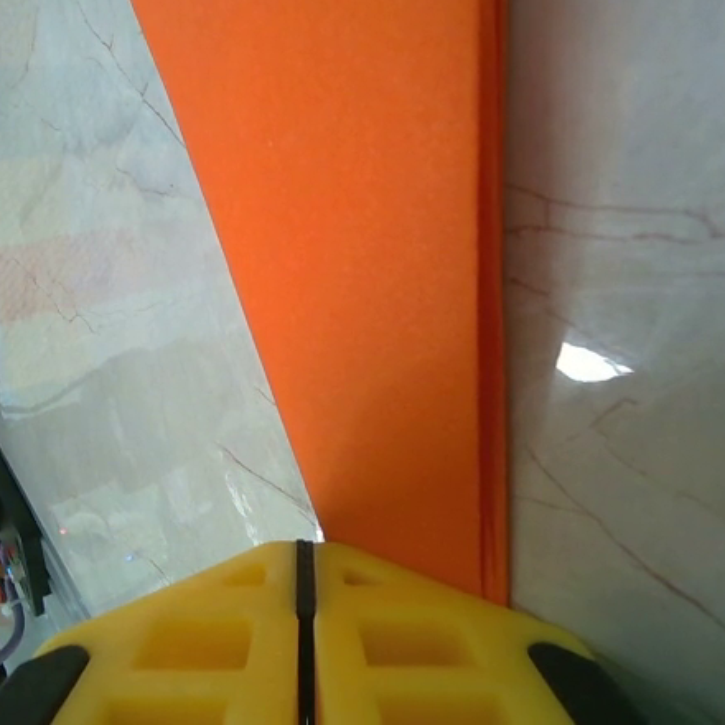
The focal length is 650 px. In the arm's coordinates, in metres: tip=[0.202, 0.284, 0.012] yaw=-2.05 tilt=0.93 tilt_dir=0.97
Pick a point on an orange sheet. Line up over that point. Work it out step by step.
Orange sheet: pixel (328, 61)
Going straight down, the gripper lands at: (342, 557)
Gap right in the image ~ 0.003 m
Gap up in the image ~ 0.068 m
Image right, in the arm's axes = (cos(yaw), sin(yaw)) = (cos(-2.05), sin(-2.05)) = (-0.461, -0.887)
Image up, in the arm's axes = (-sin(yaw), cos(yaw)) = (0.887, -0.461)
Move = gap right * image right + gap up * image up = 0.003 * (-0.461, -0.887) + 0.068 * (0.887, -0.461) = (0.059, -0.034) m
Goal = tip + move = (0.202, 0.284) + (0.059, -0.034) = (0.261, 0.250) m
Distance to move = sqrt(0.059**2 + (-0.034)**2) = 0.068 m
Lined up before the move (within 0.02 m)? 0.068 >= 0.02, so no
